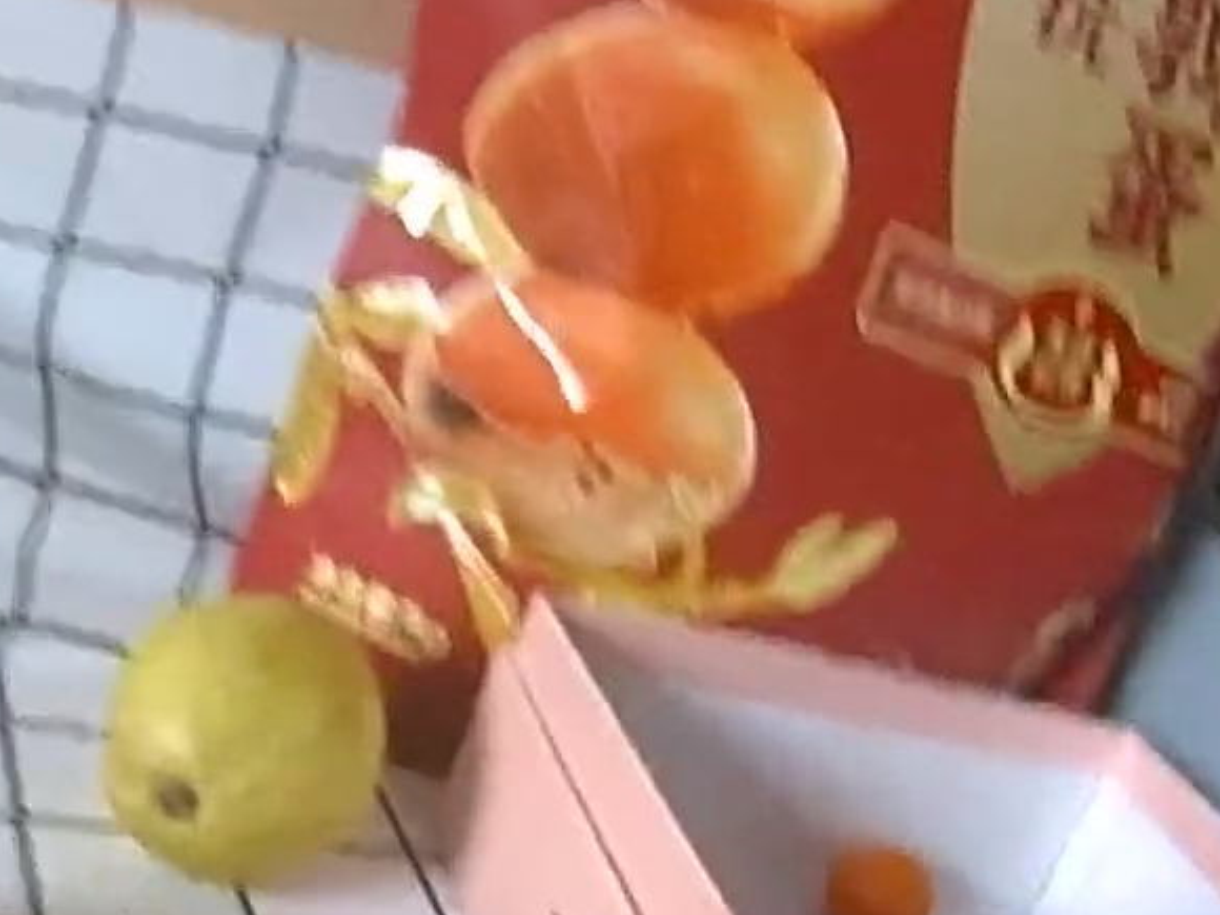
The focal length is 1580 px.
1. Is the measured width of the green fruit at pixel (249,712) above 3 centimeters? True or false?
true
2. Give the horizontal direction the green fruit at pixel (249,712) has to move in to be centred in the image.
right
